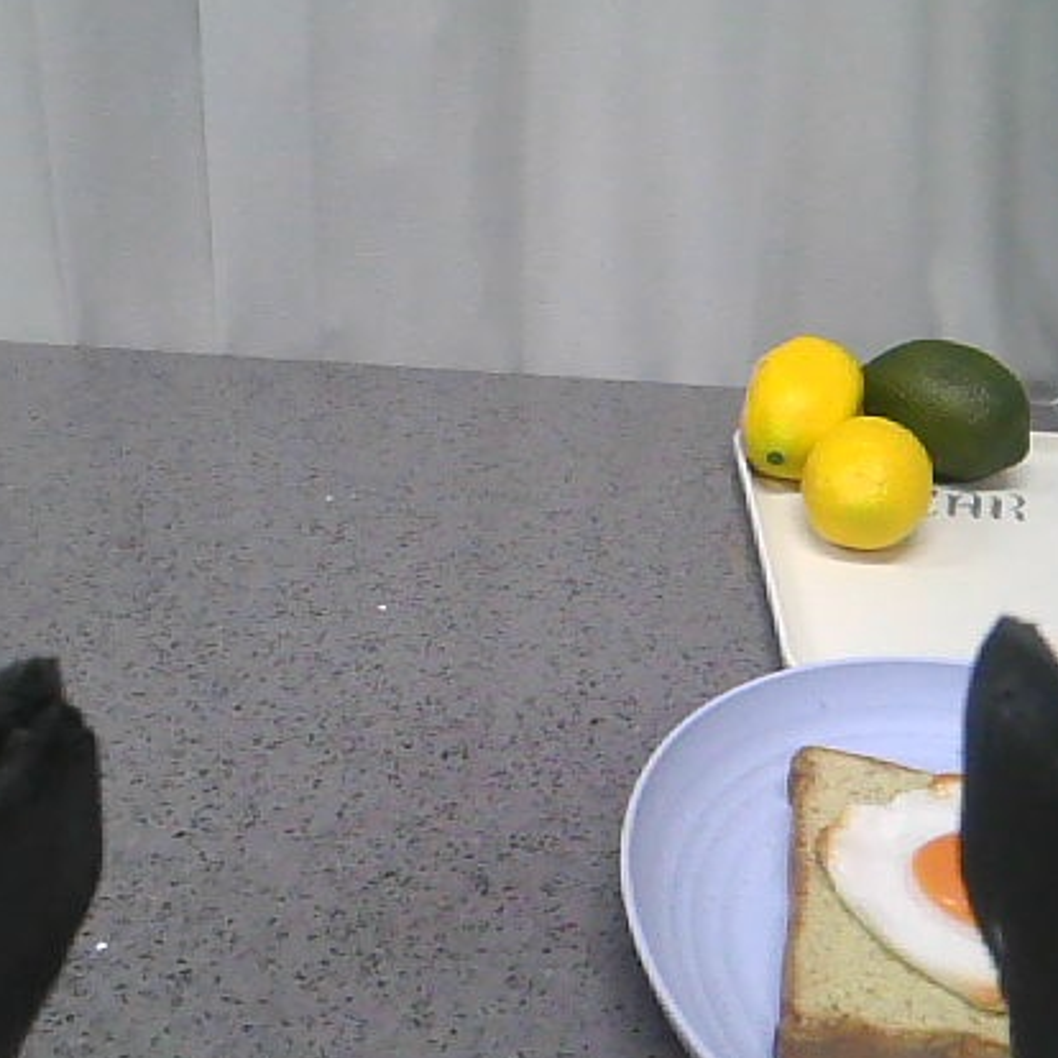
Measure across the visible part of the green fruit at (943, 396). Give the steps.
Actual span ~ 8.3 cm
Endpoints: (893, 348), (1013, 463)
Span in the image = sqrt((1013 - 893)**2 + (463 - 348)**2) = 166 px
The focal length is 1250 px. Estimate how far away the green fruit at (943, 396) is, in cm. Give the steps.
Depth = focal length * actual span / span in the image = 1250 * 8.3 / 166 = 62.5 cm
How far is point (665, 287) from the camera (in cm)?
74.8
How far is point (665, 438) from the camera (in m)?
0.695
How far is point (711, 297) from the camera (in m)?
0.751
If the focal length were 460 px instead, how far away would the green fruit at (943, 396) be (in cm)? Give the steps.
Depth = focal length * actual span / span in the image = 460 * 8.3 / 166 = 23.0 cm
